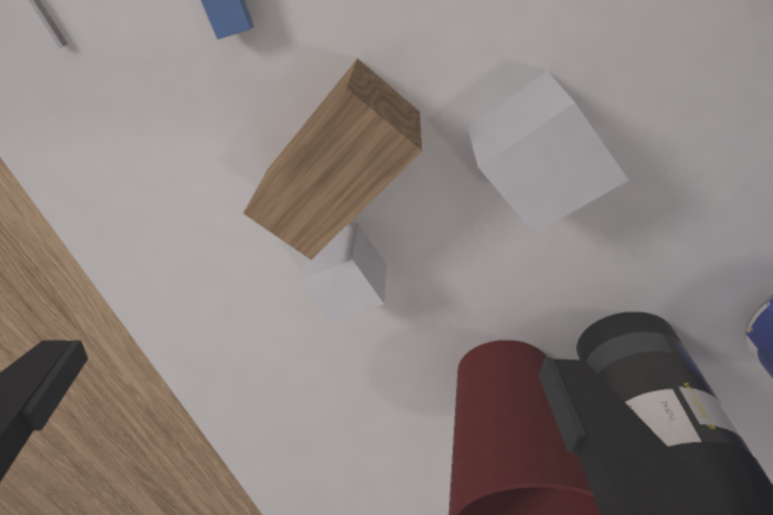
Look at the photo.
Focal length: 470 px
- TCP to the bottle near (679,409), side/vertical/depth components?
- right by 15cm / down by 9cm / forward by 6cm
- TCP to the cup near (513,449), side/vertical/depth components?
- right by 8cm / down by 11cm / forward by 5cm
- TCP to the cube near (543,153), side/vertical/depth components?
- right by 8cm / up by 2cm / forward by 8cm
- TCP to the block near (337,162), side/vertical/depth components?
- right by 0cm / up by 1cm / forward by 9cm
- TCP to point (237,466), side/vertical/depth components?
- left by 9cm / down by 29cm / forward by 14cm
- TCP to point (559,463), side/vertical/depth components?
- right by 10cm / down by 11cm / forward by 4cm
